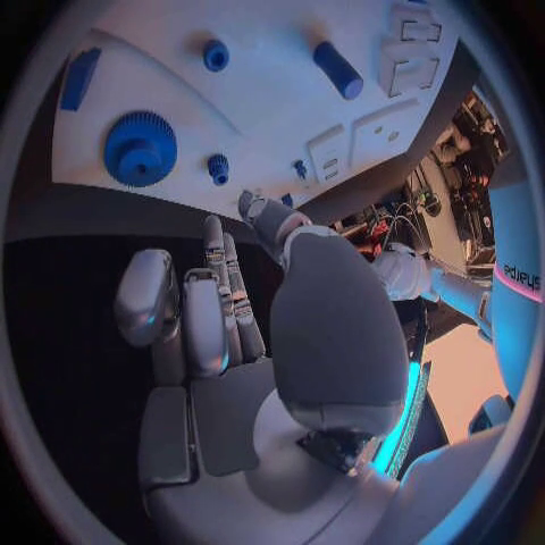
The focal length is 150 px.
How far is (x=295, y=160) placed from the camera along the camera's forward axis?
192mm

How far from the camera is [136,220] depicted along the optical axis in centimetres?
16.4

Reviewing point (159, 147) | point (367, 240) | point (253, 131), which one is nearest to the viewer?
point (159, 147)

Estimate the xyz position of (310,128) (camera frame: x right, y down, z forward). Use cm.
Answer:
(4.8, -13.2, 14.2)

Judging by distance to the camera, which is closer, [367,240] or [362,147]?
[362,147]

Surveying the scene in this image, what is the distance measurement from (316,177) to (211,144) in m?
0.19

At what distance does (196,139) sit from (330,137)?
0.15 metres

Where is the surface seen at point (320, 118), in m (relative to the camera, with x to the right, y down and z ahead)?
(0.058, -0.135, 0.130)

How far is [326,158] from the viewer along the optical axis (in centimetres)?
19.1

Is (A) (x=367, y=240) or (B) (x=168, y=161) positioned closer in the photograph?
(B) (x=168, y=161)

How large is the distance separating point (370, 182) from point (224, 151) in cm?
39.0

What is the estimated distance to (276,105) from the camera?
0.339 ft

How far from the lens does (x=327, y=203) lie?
0.40 metres

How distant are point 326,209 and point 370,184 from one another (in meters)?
0.15

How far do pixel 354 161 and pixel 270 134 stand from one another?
17.9 centimetres

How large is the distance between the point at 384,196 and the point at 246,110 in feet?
2.08

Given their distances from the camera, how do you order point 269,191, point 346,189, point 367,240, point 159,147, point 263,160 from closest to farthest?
point 159,147
point 263,160
point 269,191
point 346,189
point 367,240

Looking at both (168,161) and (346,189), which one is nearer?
(168,161)

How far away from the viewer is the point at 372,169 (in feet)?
0.89

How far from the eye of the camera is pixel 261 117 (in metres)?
0.11

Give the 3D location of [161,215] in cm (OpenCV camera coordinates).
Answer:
(-15.5, -6.7, 18.5)

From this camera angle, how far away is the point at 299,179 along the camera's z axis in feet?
0.79

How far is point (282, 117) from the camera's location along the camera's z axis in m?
0.12
